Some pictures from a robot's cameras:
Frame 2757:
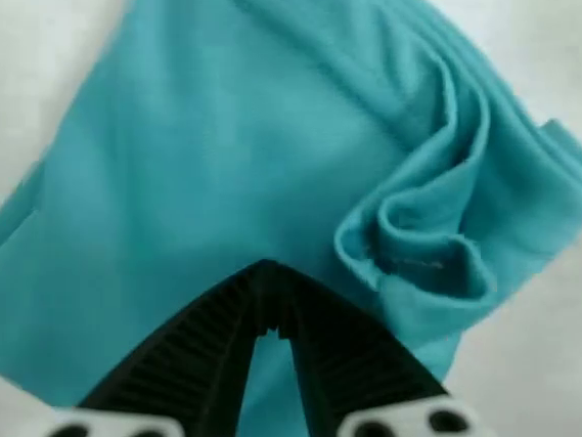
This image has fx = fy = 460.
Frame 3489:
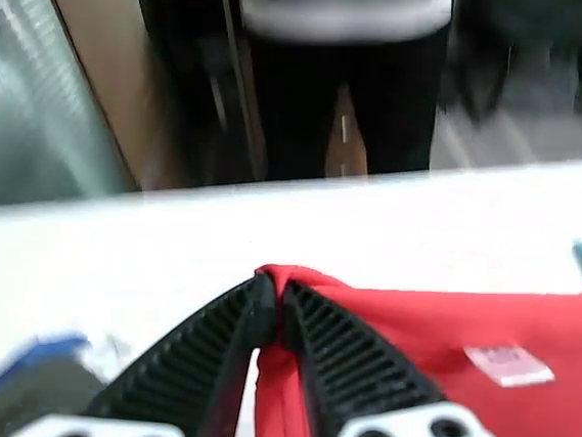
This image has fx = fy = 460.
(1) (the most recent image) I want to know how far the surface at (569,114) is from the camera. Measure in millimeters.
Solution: about 1858 mm
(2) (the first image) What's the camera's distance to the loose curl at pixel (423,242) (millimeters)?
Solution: about 129 mm
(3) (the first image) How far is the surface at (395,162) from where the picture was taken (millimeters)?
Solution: about 140 mm
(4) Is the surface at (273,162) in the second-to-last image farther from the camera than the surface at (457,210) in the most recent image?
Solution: nope
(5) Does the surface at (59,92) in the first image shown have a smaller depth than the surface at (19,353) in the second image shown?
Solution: yep
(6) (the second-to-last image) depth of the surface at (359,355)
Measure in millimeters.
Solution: about 93 mm
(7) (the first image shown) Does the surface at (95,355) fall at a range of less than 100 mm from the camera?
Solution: nope
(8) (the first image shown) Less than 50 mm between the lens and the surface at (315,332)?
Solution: nope
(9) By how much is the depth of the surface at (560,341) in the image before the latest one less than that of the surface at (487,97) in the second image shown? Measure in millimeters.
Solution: 1807 mm
